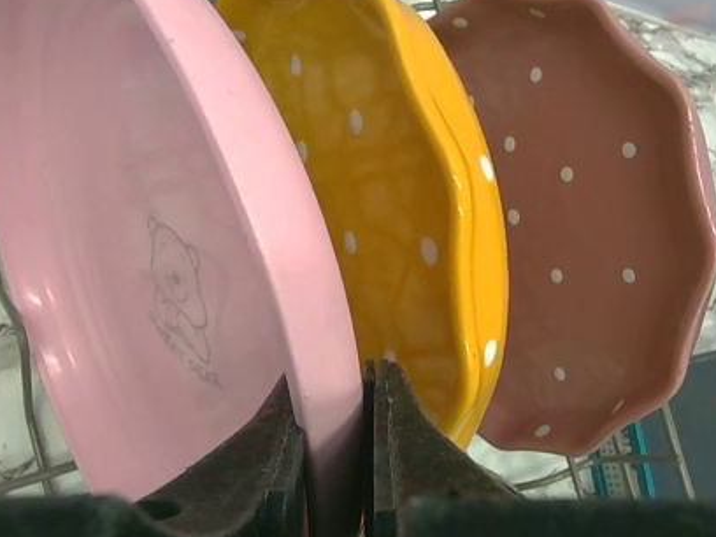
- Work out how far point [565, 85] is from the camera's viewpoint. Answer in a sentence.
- That's 26.5 cm.
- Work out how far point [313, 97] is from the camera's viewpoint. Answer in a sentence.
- That's 23.9 cm.
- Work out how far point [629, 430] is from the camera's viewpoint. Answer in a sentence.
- That's 39.6 cm.
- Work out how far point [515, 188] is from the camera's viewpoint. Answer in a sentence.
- That's 29.6 cm.
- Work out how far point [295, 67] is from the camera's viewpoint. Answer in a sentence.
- That's 24.5 cm.
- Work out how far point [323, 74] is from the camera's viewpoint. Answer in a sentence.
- That's 22.9 cm.
